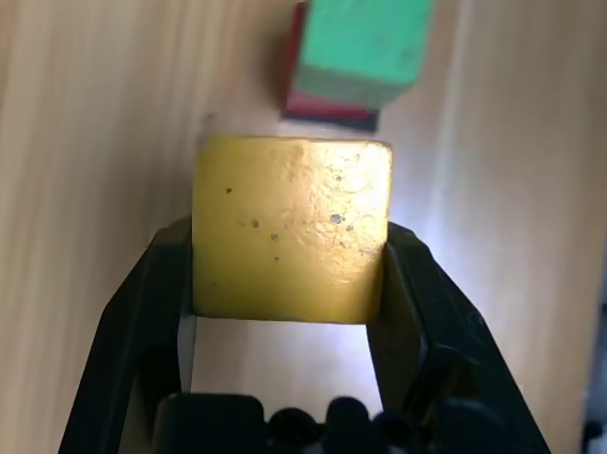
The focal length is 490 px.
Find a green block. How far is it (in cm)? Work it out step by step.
Pixel: (372, 4)
Edge pixels: (308, 19), (425, 44)
Span in pixels = sqrt((425 - 308)**2 + (44 - 19)**2) = 120 px
True span ~ 4.0 cm
Depth = focal length * true span / span in pixels = 490 * 4.0 / 120 = 16.3 cm
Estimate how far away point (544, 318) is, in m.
0.235
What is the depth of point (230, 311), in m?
0.100
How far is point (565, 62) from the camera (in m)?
0.239
